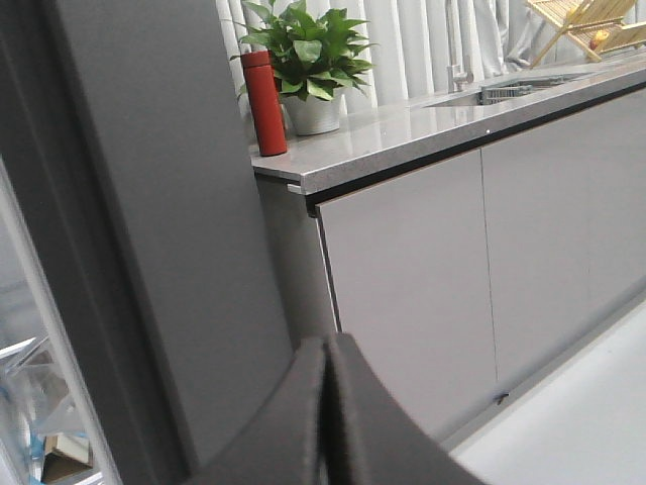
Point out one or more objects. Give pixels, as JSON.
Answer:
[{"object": "potted plant", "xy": [308, 61]}, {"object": "red bottle", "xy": [264, 101]}]

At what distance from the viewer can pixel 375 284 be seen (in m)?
1.085

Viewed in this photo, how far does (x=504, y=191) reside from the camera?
1.299 m

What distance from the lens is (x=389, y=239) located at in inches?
42.79

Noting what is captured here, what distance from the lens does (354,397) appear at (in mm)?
84

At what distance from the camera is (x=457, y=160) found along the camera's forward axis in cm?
117.9

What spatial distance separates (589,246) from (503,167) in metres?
0.563

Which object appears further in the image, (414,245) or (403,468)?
(414,245)

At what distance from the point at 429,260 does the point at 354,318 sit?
24.4cm

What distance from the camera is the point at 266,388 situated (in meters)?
0.782

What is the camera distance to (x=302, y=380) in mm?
90

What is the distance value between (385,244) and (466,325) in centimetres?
38.7

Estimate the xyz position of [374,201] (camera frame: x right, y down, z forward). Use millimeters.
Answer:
(102, -65, 1048)

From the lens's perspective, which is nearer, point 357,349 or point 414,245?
point 357,349

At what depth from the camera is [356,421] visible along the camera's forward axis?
0.252ft

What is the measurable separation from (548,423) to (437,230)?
2.094 feet

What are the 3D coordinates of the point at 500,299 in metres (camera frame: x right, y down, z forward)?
(0.476, 0.185, 1.364)
